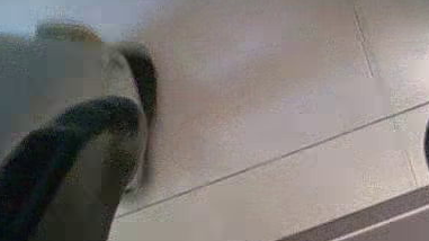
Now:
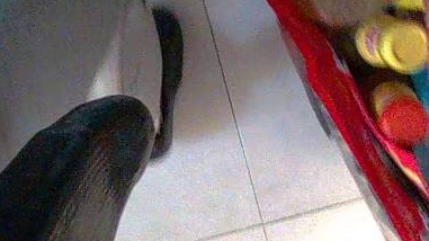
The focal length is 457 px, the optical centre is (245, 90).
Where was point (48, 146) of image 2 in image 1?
on the gripper
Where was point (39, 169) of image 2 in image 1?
on the gripper
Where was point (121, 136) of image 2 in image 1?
on the gripper
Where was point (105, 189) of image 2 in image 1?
on the gripper
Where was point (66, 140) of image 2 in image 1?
on the gripper
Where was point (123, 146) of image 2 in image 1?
on the gripper
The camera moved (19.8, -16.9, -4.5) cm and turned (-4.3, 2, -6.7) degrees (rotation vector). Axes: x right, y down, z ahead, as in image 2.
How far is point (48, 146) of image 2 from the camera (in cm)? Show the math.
Same point in image 1: it moves with the camera, so can't triangulate
Depth ≈ 7.2 cm
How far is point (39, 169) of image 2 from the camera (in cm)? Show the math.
Same point in image 1: it moves with the camera, so can't triangulate
Depth ≈ 6.7 cm
